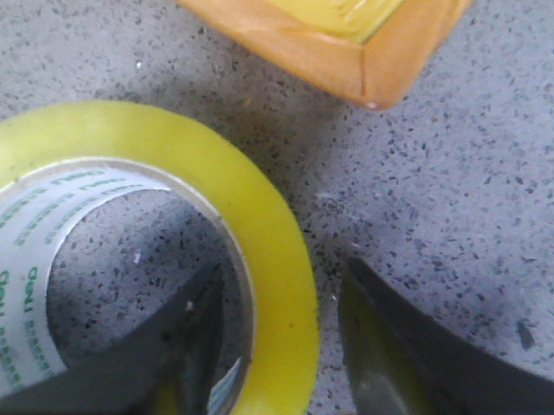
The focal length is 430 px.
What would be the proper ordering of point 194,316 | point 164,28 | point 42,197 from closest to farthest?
1. point 194,316
2. point 42,197
3. point 164,28

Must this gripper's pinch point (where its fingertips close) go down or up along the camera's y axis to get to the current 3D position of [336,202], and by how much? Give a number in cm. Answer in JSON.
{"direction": "up", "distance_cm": 2.9}

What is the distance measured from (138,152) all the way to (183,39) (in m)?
0.077

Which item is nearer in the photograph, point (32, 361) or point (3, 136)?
point (3, 136)

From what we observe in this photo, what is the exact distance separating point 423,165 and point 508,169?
0.029 m

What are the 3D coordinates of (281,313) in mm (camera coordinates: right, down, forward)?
(1, 28, 98)

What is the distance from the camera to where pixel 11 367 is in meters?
0.127

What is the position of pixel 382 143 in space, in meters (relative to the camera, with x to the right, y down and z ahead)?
(0.037, -0.016, 0.151)

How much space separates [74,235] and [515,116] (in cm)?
16.0

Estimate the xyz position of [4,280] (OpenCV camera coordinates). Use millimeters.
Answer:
(-81, 27, 128)

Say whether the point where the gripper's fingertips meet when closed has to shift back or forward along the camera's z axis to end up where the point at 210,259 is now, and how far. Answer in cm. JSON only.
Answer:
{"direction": "forward", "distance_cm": 3.1}

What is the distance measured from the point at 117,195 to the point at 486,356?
0.400 feet

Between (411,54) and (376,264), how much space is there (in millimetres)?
80

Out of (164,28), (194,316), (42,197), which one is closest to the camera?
(194,316)

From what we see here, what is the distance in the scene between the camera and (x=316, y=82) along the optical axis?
0.092 meters

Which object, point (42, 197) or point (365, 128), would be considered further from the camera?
point (365, 128)

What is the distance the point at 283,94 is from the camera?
154 millimetres

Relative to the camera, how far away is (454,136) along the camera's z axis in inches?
5.92

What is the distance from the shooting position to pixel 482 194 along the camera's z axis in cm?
14.8

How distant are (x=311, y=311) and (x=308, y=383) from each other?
0.053ft

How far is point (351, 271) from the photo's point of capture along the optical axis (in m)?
0.105

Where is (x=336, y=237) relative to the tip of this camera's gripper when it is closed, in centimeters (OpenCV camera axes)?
(2.1, -1.7, 3.2)

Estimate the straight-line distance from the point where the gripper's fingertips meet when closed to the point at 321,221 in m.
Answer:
0.042

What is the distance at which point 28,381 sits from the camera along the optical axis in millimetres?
130

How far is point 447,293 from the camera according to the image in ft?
0.476

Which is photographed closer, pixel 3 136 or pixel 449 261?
pixel 3 136

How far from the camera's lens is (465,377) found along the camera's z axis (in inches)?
2.37
